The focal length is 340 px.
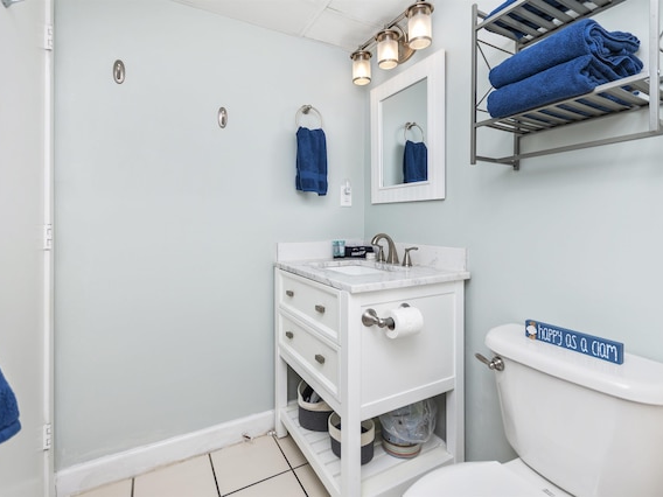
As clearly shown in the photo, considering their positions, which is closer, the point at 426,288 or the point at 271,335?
the point at 426,288

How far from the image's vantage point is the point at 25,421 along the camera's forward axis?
107 centimetres

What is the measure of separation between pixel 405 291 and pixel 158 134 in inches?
50.4

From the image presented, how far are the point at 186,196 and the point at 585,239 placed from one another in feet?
5.20

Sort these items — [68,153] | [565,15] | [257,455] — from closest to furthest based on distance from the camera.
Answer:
[565,15], [68,153], [257,455]

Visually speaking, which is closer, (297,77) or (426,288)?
(426,288)

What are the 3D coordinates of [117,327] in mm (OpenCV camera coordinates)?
(-928, 342, 1524)

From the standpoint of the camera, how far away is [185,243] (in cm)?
164

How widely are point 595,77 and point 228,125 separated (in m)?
1.47

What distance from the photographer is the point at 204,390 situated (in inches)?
67.1

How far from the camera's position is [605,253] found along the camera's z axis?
979 millimetres

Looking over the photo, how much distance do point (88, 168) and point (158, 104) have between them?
1.33ft

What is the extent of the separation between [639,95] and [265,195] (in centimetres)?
149

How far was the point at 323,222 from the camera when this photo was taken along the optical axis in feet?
6.48

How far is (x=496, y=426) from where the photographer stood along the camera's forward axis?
1309 mm

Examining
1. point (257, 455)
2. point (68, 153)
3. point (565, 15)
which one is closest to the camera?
point (565, 15)

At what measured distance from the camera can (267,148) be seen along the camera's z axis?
1.80 m

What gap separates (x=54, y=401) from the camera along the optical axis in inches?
56.0

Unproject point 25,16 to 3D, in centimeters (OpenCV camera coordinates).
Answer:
(-91, -69, 105)

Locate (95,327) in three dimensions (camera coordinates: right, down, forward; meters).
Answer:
(-1.00, 0.33, 1.48)

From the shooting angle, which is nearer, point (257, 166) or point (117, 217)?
point (117, 217)

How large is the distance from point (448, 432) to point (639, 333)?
809 millimetres

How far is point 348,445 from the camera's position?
3.86ft
